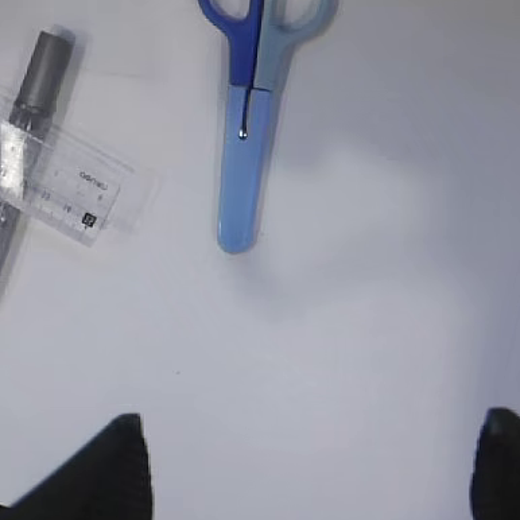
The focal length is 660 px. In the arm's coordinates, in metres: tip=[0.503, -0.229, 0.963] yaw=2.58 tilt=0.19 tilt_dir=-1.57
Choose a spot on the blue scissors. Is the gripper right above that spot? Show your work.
Blue scissors: pixel (252, 88)
Spot straight below the gripper: (341, 245)
Gap right in the picture ≈ -0.037 m
Gap up in the picture ≈ 0.065 m
Picture right, in the arm's axes = (cos(yaw), sin(yaw)) = (cos(2.58), sin(2.58)) = (-0.846, 0.533)
Picture up, in the arm's axes = (-sin(yaw), cos(yaw)) = (-0.533, -0.846)
Move = gap right · picture right + gap up · picture up = -0.037 · (-0.846, 0.533) + 0.065 · (-0.533, -0.846) = (-0.003, -0.075) m
Goal = tip + move = (0.503, -0.229) + (-0.003, -0.075) = (0.500, -0.304) m
Length of the move = √((-0.003)² + (-0.075)²) = 0.075 m
Lined up (within 0.02 m)? 0.075 ≥ 0.02, so no
